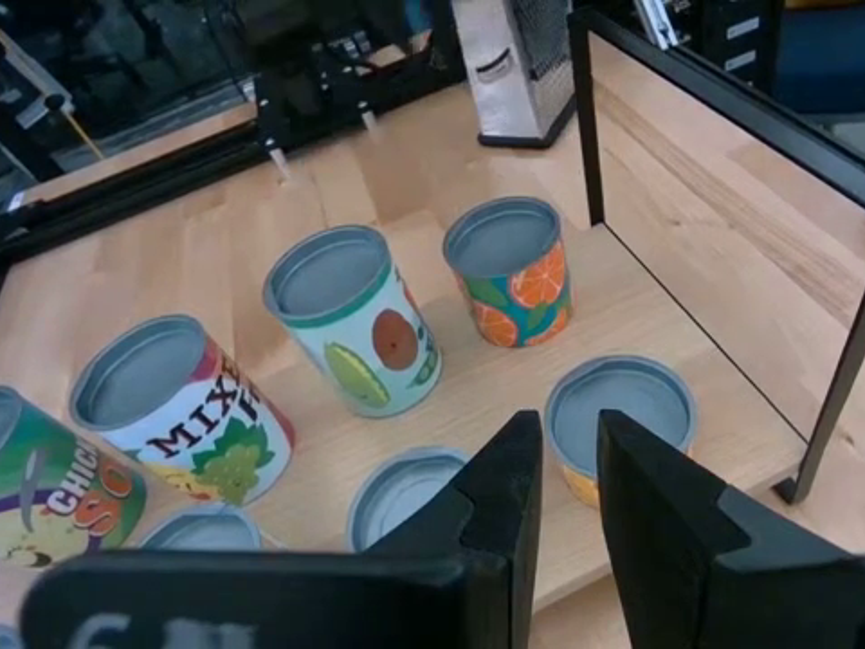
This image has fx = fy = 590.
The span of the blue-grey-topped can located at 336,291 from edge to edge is 2.2 in.
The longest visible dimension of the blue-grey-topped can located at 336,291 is 4.0 in.
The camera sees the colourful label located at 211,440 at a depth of 10.5 in.
